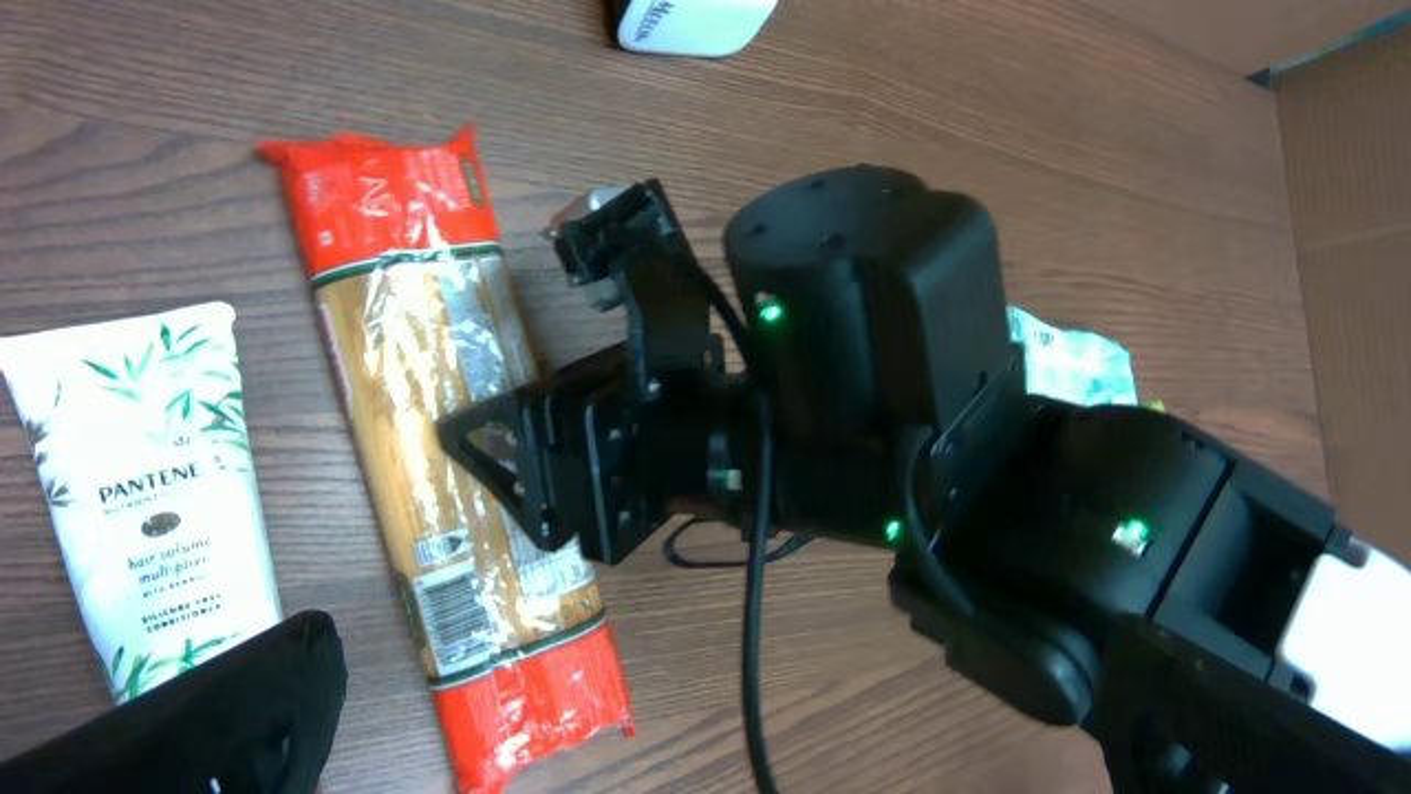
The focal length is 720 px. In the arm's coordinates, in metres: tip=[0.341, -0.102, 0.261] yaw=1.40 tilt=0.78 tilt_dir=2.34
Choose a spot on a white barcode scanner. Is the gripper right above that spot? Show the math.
White barcode scanner: at (693, 31)
Where the gripper would land: (417, 549)
Error right in the image ≈ 0.128 m
Error up in the image ≈ 0.284 m
Image right, in the arm's axes = (cos(yaw), sin(yaw)) = (cos(1.40), sin(1.40)) = (0.170, 0.985)
Image up, in the arm's axes = (-sin(yaw), cos(yaw)) = (-0.985, 0.170)
Move = error right × image right + error up × image up = 0.128 × (0.170, 0.985) + 0.284 × (-0.985, 0.170) = (-0.258, 0.174) m
Goal = tip + move = (0.341, -0.102) + (-0.258, 0.174) = (0.083, 0.072) m
Length of the move = √((-0.258)² + 0.174²) = 0.311 m
Lined up (within 0.02 m)? 0.311 ≥ 0.02, so no
